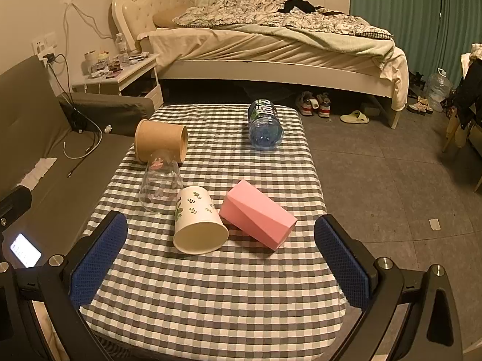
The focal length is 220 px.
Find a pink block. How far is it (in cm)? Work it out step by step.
Pixel: (247, 207)
Edge pixels: (244, 231), (269, 198)
Apparent size = sqrt((269 - 244)**2 + (231 - 198)**2) = 41 px
Physical size ~ 5.7 cm
Distance = focal length * physical size / apparent size = 220 * 5.7 / 41 = 30.6 cm
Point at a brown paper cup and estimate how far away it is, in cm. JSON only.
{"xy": [152, 135], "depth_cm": 39.9}
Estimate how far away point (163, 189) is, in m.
0.39
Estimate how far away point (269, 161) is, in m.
0.43
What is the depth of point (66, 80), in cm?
105.1
